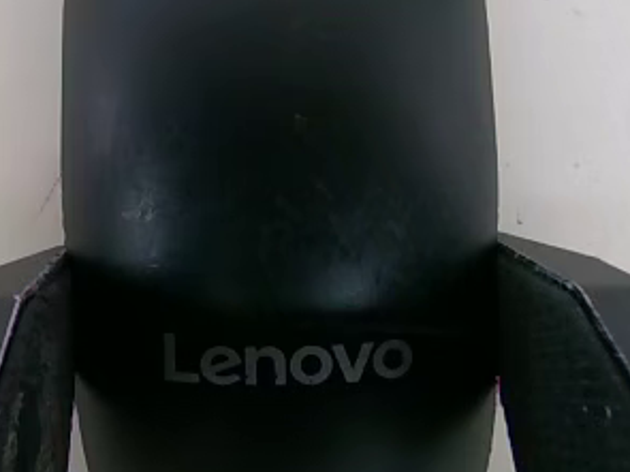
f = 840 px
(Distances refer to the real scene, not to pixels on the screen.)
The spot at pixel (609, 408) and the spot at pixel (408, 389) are 0.022 m apart.
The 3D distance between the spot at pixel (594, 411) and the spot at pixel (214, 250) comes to 0.038 m.
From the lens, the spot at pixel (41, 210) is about 0.109 m away.
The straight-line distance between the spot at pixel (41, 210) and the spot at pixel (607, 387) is 0.074 m.
